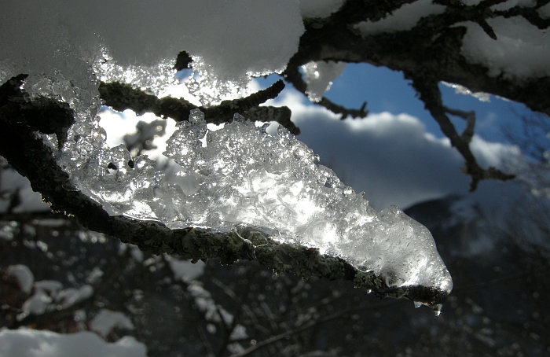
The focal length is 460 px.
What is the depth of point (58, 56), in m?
0.173
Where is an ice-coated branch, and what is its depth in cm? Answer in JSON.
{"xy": [184, 107], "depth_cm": 20.6}
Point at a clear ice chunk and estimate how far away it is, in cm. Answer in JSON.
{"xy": [294, 202], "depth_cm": 17.2}
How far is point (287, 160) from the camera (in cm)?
16.8
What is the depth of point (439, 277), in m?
0.165
